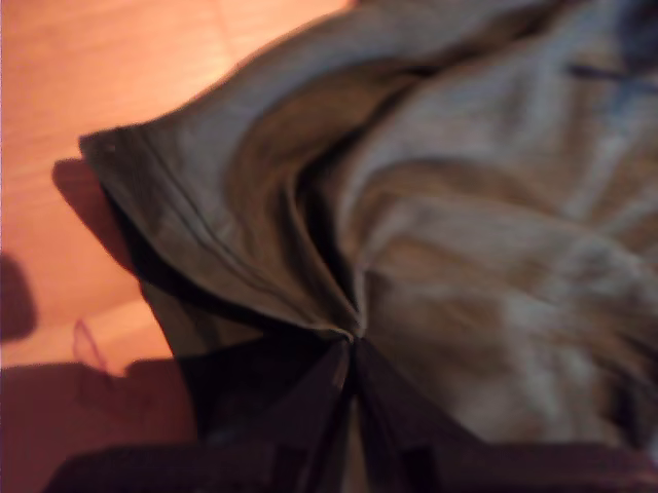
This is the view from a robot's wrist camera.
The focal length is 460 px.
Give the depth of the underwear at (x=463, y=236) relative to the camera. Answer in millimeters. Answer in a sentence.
Relative to the camera, the underwear at (x=463, y=236) sits at a depth of 172mm.
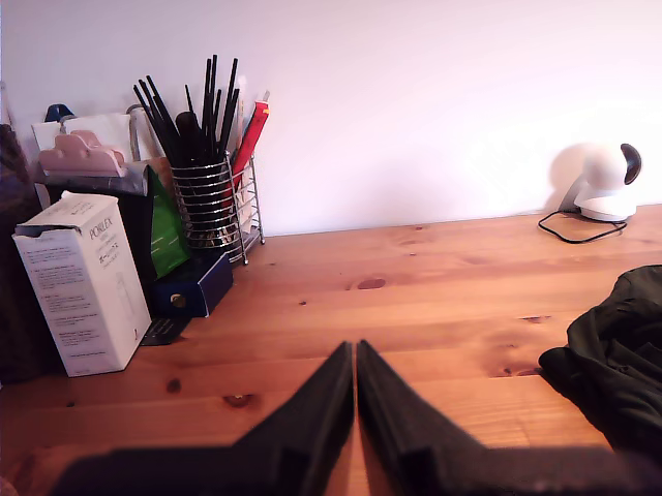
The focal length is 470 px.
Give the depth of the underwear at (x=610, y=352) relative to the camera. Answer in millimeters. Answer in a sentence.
Relative to the camera, the underwear at (x=610, y=352) sits at a depth of 395mm.
